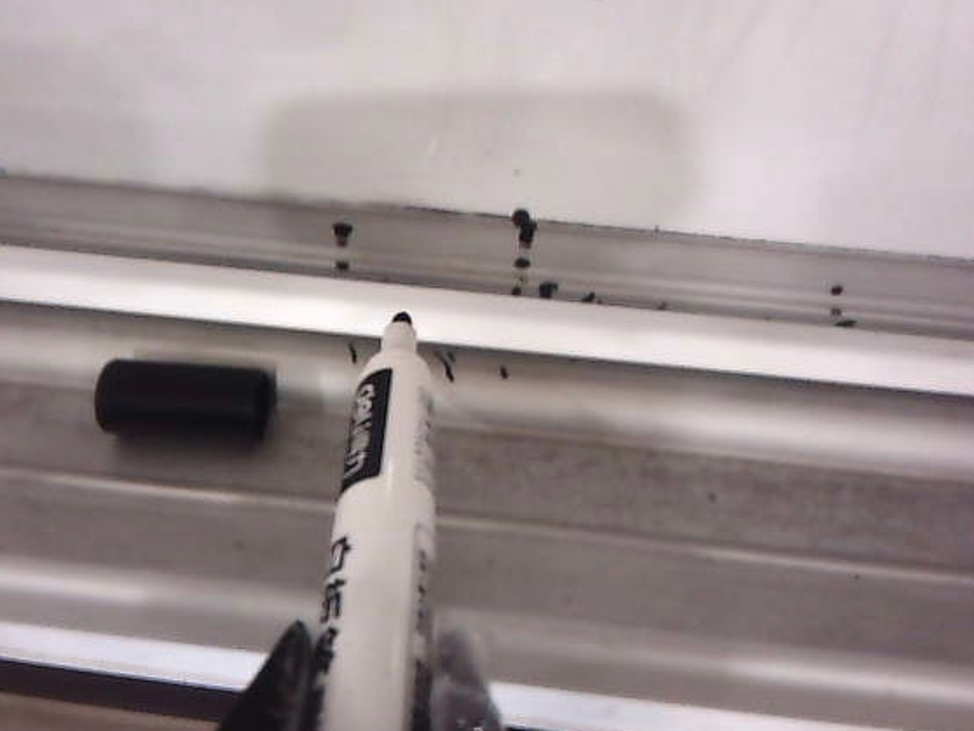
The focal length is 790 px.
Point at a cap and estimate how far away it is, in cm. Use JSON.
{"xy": [185, 400], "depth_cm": 15.9}
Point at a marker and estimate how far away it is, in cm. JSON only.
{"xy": [379, 526], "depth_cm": 10.9}
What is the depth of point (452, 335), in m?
0.170
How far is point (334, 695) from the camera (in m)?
0.088
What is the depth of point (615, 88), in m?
0.137
